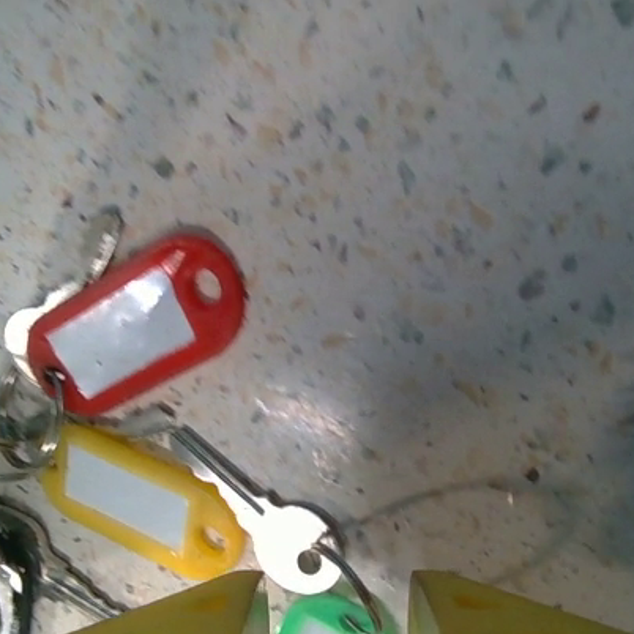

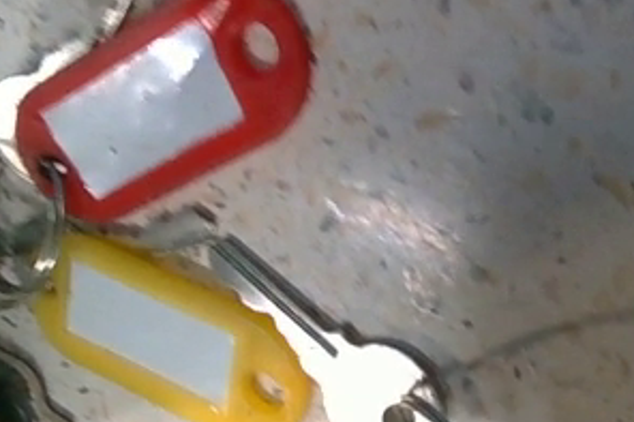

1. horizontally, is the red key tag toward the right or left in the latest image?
left
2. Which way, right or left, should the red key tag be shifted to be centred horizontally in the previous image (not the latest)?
right
